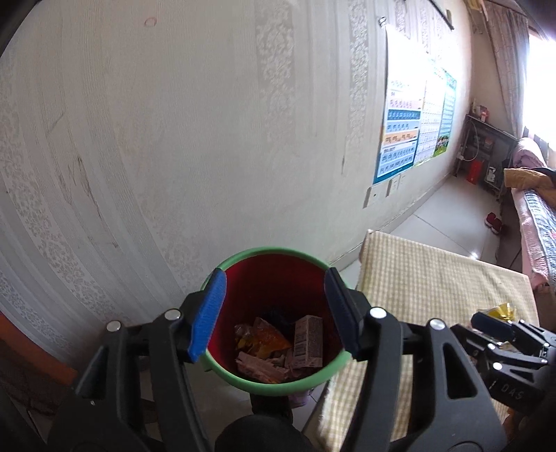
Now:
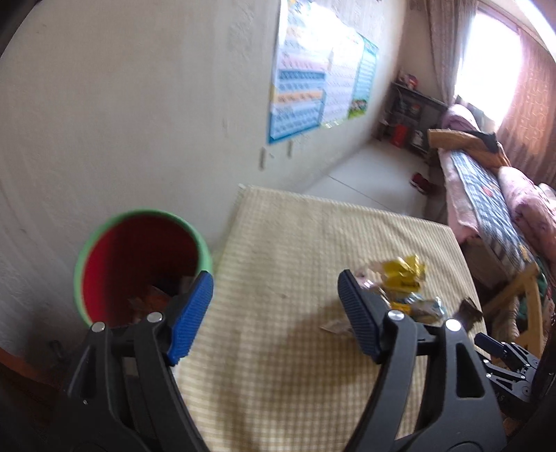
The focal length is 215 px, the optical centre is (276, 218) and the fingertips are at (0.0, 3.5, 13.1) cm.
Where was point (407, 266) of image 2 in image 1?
[503, 314]
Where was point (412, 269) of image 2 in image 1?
[506, 317]
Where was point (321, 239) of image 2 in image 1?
[440, 288]
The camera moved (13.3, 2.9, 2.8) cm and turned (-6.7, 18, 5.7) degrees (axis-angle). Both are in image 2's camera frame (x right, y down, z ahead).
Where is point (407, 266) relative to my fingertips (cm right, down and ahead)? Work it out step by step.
Same point in image 1: (503, 314)
Lens distortion: too large to triangulate
Depth by eye ≈ 28.6 cm
Right of the camera ≈ 20.5 cm
Down from the camera ≈ 7.5 cm
Offset = (right, down, depth) - fingertips = (20.5, 7.5, 28.6) - (0.0, 3.5, 13.1) = (20.5, 4.0, 15.5) cm
Is that point where the fingertips would close? no
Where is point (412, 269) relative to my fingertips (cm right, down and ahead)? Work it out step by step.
Same point in image 1: (506, 317)
Lens distortion: too large to triangulate
Depth by eye ≈ 28.5 cm
Right of the camera ≈ 21.6 cm
Down from the camera ≈ 8.1 cm
Offset = (right, down, depth) - fingertips = (21.6, 8.1, 28.5) - (0.0, 3.5, 13.1) = (21.6, 4.6, 15.4) cm
Is that point where the fingertips would close? no
